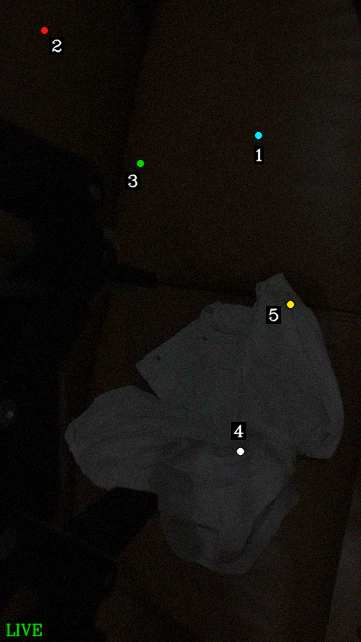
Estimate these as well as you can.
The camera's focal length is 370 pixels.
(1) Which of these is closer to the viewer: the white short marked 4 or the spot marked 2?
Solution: the white short marked 4
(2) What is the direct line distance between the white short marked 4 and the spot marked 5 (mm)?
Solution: roughly 210 millimeters
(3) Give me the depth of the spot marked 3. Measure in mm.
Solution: roughly 708 millimeters
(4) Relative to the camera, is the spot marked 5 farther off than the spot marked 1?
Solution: no
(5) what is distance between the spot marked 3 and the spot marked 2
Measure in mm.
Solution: roughly 245 millimeters
